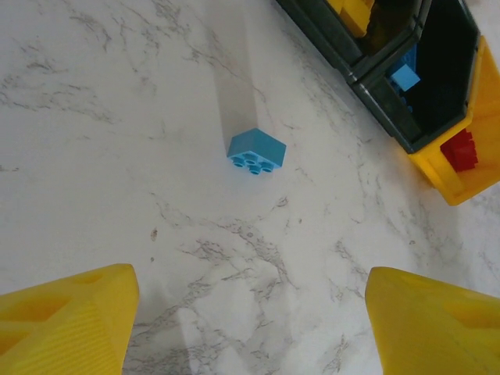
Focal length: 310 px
camera depth of the red lego at (461,150): 39 cm.
nearest pick (the yellow bin, the loose blue lego at (257,150)): The loose blue lego.
the loose blue lego at (257,150) width across: 4 cm.
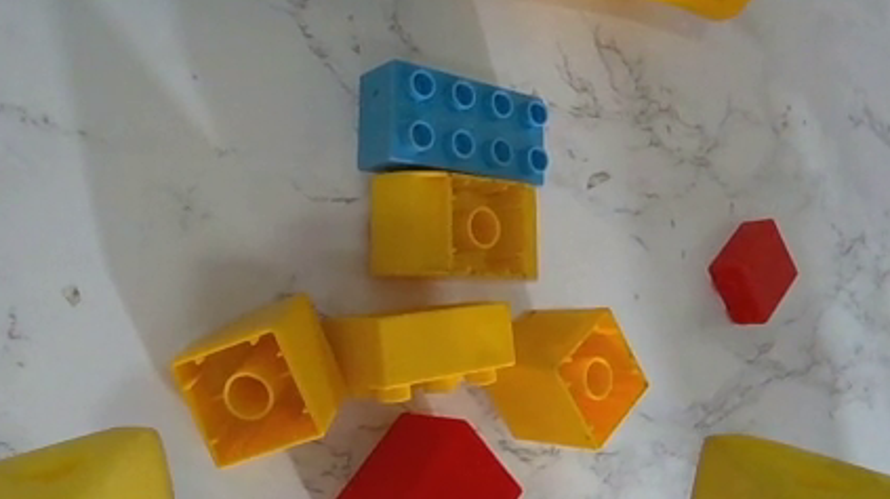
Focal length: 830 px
camera depth of the blue eight-stud brick at (453,123): 26 cm.
nearest pick (the small red brick at (754,268), the yellow square brick at (453,228)): The yellow square brick.
the blue eight-stud brick at (453,123) width across: 3 cm.
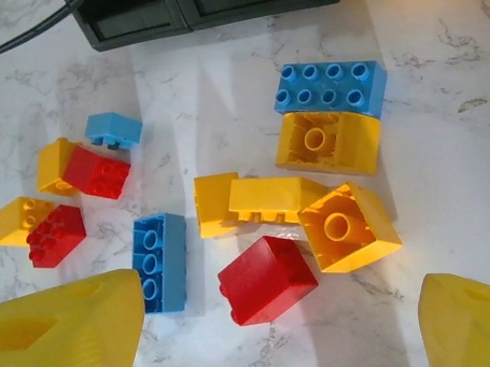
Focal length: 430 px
camera depth of the red brick at (267,280): 22 cm.
the red brick at (267,280) width across: 5 cm.
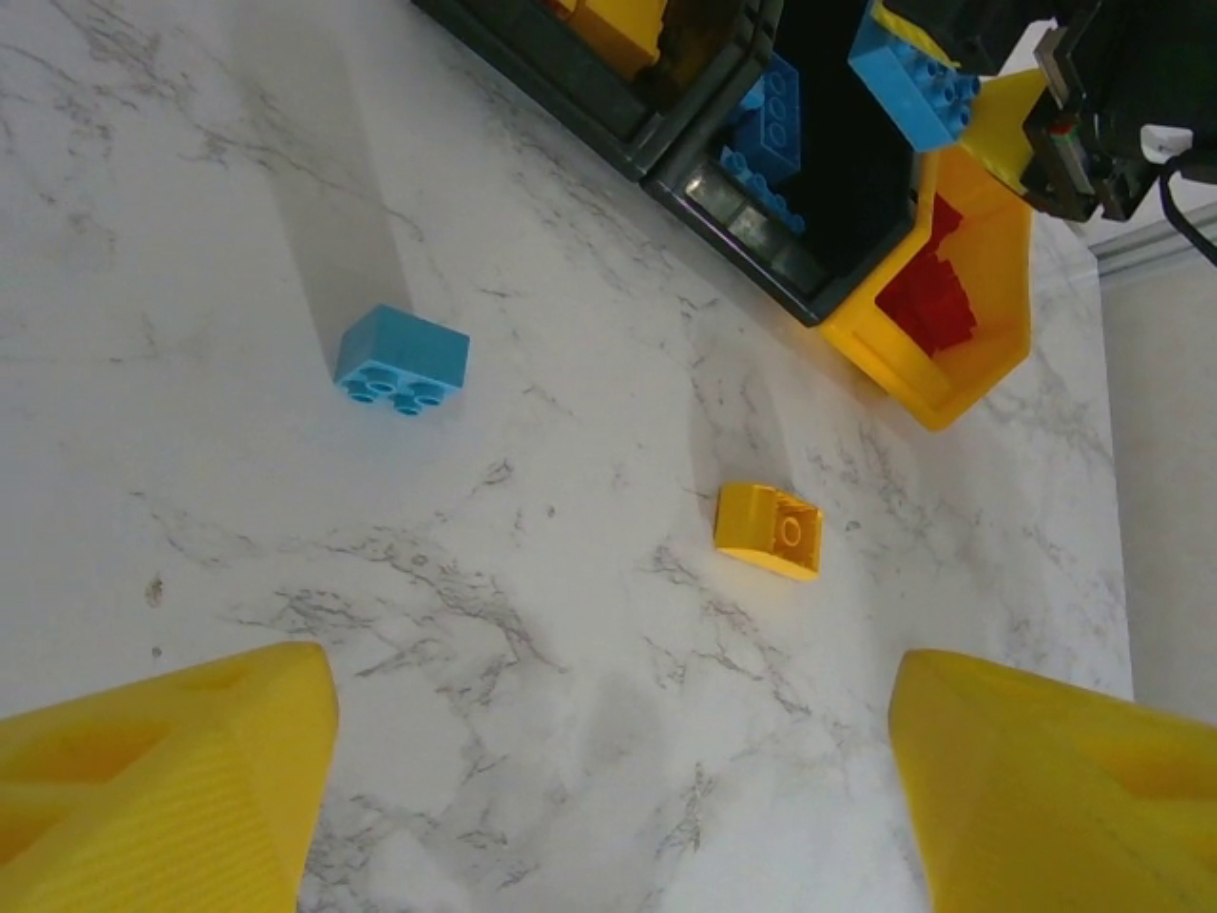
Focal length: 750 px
camera depth of the loose yellow brick at (769,527): 33 cm.
the loose yellow brick at (769,527) width across: 4 cm.
